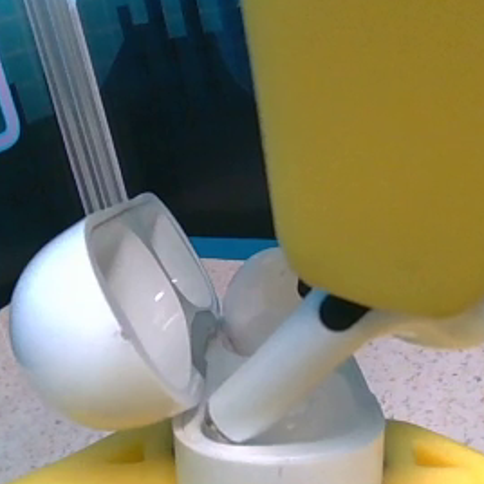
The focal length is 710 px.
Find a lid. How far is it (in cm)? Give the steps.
Pixel: (114, 306)
Edges: (69, 230), (163, 418)
Apparent size = √((163 − 69)² + (418 − 230)²) = 210 px
Physical size ≈ 2.0 cm
Depth = focal length × physical size / apparent size = 710 × 2.0 / 210 = 6.8 cm
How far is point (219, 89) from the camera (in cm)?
70.9
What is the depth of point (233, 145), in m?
0.727
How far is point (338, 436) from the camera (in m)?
0.066
